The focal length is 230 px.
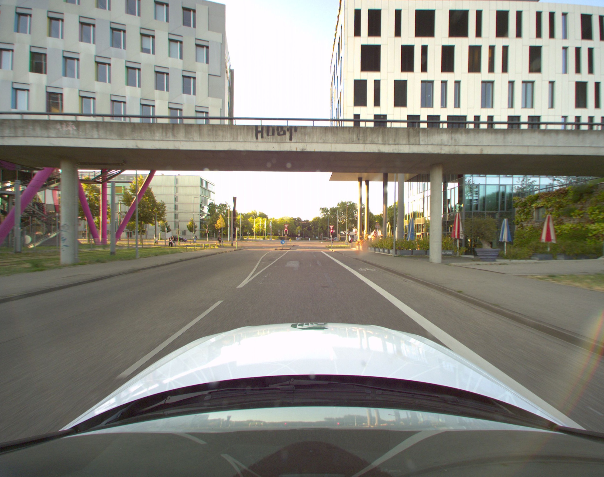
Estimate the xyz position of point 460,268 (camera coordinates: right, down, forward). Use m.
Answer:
(6.67, 1.35, 9.75)

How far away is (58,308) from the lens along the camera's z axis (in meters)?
5.22

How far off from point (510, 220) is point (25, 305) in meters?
32.7

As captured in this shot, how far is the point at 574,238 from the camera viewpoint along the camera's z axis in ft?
57.5

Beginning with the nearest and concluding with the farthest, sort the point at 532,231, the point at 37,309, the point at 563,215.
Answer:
the point at 37,309, the point at 563,215, the point at 532,231

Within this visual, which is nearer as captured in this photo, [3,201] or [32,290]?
[32,290]

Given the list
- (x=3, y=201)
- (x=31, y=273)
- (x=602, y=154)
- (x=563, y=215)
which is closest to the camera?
(x=31, y=273)

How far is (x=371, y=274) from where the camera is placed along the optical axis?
30.4 feet

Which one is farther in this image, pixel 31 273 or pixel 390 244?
pixel 390 244

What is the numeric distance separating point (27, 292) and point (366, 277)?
1057 centimetres

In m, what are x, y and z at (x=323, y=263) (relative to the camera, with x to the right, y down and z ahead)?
(1.08, 1.61, 14.11)

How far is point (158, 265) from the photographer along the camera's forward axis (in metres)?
13.6

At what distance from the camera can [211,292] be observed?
6609 millimetres

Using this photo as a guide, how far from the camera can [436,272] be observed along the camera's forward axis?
28.5ft

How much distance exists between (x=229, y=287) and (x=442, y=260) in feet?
42.3

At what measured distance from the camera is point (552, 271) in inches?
336

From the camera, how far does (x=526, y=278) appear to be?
7.23 m

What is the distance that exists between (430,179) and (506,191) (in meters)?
16.3

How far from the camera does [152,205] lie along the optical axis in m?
46.2

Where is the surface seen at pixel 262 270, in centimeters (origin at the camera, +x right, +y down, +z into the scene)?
(-206, 158, 1074)

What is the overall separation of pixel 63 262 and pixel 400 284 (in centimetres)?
2019

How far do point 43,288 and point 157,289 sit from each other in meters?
3.53

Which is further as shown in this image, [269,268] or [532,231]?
[532,231]
